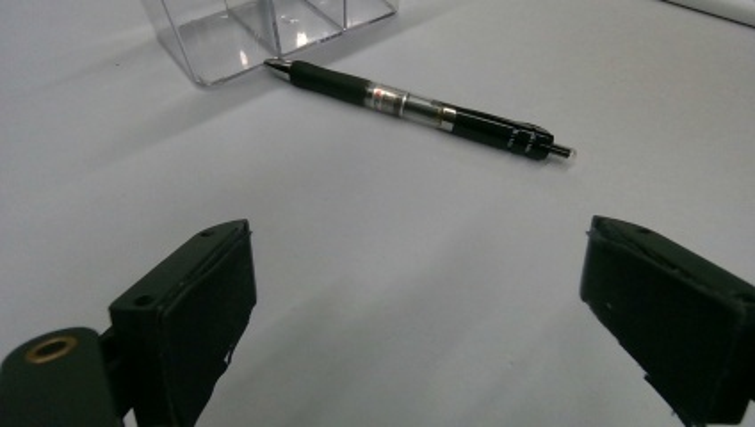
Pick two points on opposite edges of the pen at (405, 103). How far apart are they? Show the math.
Actual size ≈ 15.0 cm
Endpoints: (266, 62), (573, 154)
Size in the image = sqrt((573 - 266)^2 + (154 - 62)^2) = 320 px
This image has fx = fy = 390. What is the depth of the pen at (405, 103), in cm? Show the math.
Depth = focal length * actual size / size in the image = 390 * 15.0 / 320 = 18.3 cm
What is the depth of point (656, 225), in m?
0.155
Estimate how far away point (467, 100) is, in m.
0.192
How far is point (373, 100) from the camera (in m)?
0.178
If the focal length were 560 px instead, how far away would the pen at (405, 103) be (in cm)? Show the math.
Depth = focal length * actual size / size in the image = 560 * 15.0 / 320 = 26.2 cm
